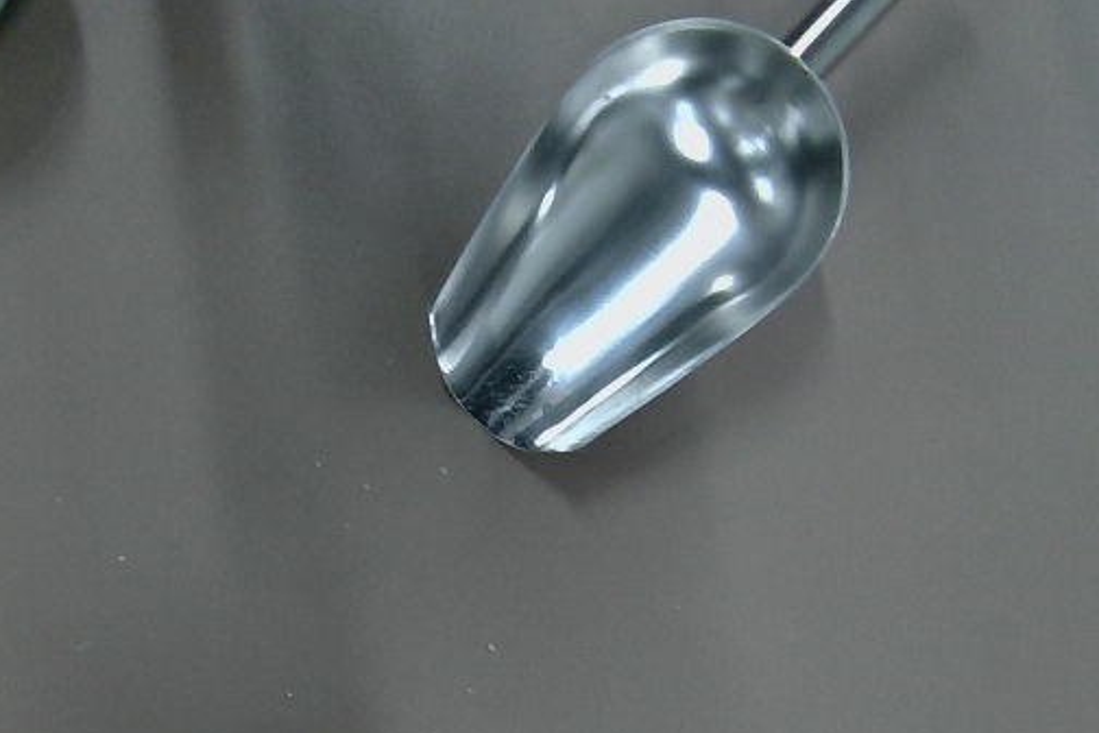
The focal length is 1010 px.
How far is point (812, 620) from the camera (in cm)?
34.3
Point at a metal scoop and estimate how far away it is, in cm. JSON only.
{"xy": [672, 203], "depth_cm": 33.1}
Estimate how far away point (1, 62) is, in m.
0.364
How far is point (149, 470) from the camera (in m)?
0.350
